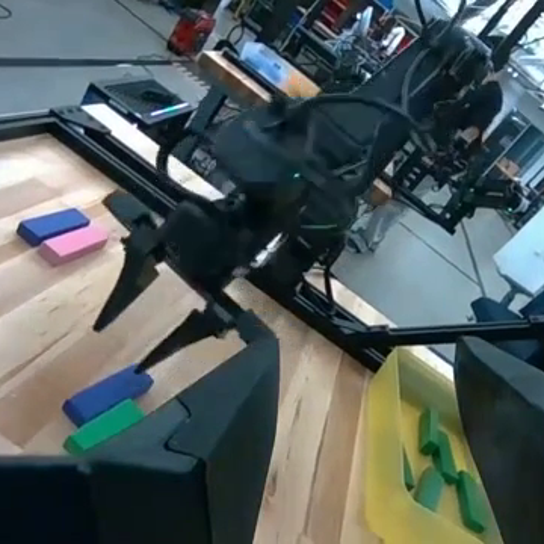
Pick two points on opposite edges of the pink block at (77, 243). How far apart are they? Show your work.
Physical size ≈ 7.3 cm
Opposite edges: (42, 256), (105, 233)
Size in pixels = √((105 − 42)² + (256 − 233)²) = 67 px
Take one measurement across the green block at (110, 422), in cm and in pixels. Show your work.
Physical size ≈ 6.1 cm
Opposite edges: (67, 449), (138, 406)
Size in pixels = √((138 − 67)² + (449 − 406)²) = 83 px
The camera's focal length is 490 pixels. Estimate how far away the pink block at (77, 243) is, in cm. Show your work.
Depth = focal length × physical size ÷ size in pixels = 490 × 7.3 ÷ 67 = 53.4 cm
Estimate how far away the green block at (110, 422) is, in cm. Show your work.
Depth = focal length × physical size ÷ size in pixels = 490 × 6.1 ÷ 83 = 36.0 cm
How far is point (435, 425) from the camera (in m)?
0.672
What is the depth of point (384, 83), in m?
0.478
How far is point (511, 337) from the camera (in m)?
0.652
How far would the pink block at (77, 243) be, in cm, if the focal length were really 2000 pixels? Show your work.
Depth = focal length × physical size ÷ size in pixels = 2000 × 7.3 ÷ 67 = 217.9 cm
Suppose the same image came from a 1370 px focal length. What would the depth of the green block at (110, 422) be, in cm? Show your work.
Depth = focal length × physical size ÷ size in pixels = 1370 × 6.1 ÷ 83 = 100.7 cm
